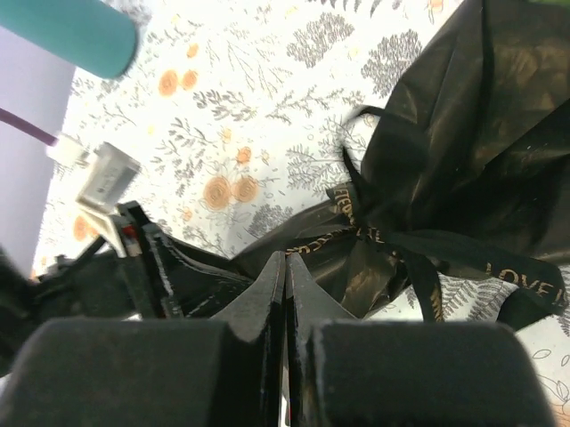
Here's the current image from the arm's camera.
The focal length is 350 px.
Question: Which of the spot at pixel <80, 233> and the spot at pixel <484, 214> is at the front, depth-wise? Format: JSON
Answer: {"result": "spot at pixel <484, 214>"}

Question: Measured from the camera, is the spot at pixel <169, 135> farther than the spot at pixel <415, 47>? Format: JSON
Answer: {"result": true}

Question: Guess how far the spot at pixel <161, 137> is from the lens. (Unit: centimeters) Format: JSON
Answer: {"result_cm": 46.4}

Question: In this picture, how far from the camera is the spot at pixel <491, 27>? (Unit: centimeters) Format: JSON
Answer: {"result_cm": 17.6}

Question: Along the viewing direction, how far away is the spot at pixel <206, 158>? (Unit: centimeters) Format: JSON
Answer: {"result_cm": 42.1}

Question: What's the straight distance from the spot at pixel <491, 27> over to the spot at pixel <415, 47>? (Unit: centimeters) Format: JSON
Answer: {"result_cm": 14.2}

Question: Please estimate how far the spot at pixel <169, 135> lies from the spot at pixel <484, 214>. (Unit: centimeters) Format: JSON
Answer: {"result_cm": 38.4}

